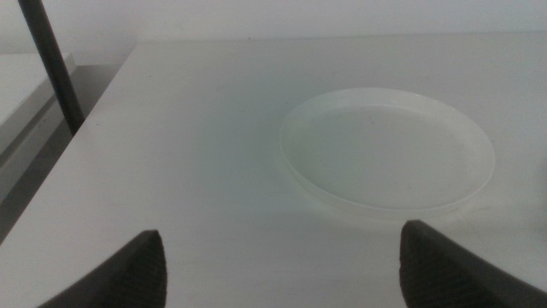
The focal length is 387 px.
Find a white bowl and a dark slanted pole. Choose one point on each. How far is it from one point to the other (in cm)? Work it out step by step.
White bowl: pixel (389, 150), depth ≈ 37.1 cm
Dark slanted pole: pixel (51, 64), depth ≈ 38.4 cm
Gap in the image plane ≈ 34.0 cm
Depth gap = 38.4 - 37.1 = 1.3 cm
Total distance = sqrt(gap in the image plane^2 + depth gap^2) = sqrt(34.0^2 + 1.3^2) = 34.0 cm
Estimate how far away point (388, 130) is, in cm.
39.7
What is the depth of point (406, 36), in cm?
60.9
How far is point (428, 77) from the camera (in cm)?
49.2
